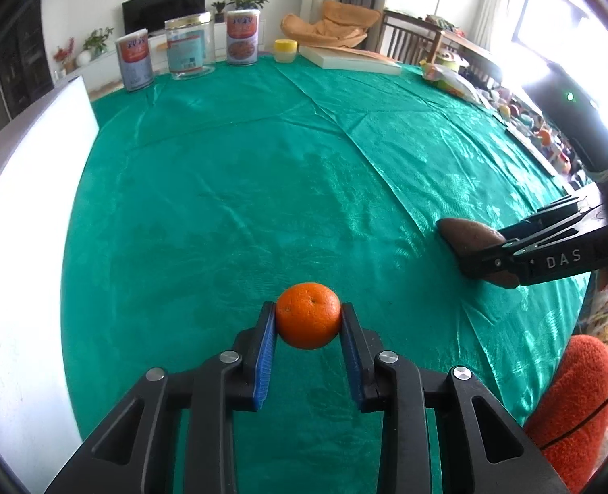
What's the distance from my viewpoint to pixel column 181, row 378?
2.7 inches
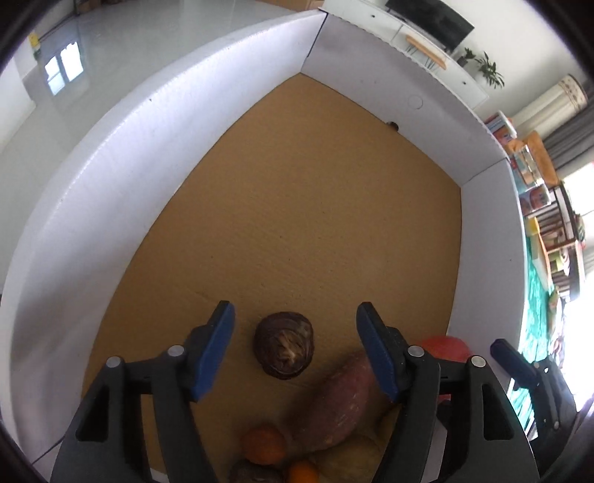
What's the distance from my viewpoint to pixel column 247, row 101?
7.0 inches
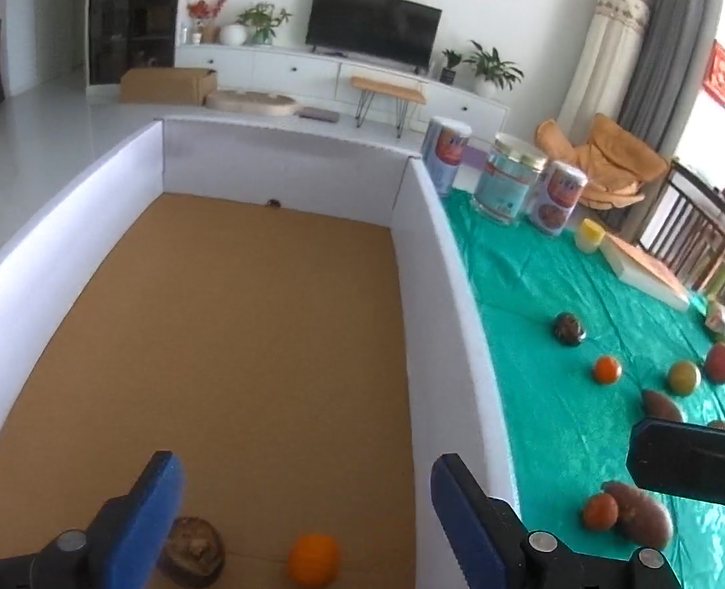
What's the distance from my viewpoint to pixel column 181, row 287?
13.2 inches
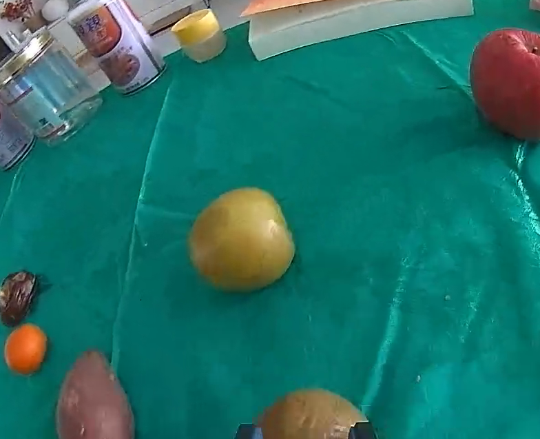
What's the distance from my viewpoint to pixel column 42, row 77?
16.3 inches
